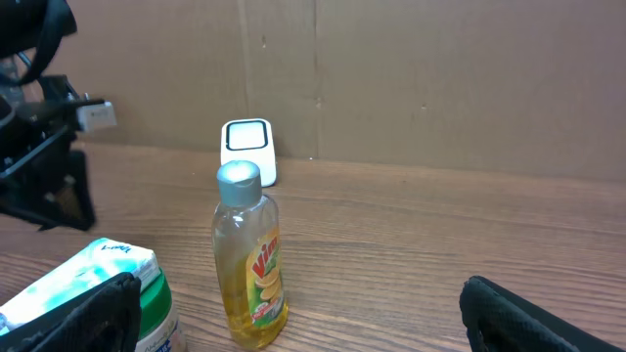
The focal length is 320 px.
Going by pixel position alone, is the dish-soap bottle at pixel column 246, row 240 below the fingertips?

no

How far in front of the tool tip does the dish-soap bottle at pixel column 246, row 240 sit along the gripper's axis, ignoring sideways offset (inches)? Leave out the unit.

4.7

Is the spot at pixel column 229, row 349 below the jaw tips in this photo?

yes

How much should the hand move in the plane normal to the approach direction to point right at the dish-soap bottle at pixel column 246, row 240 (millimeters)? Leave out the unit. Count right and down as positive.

-47, 70

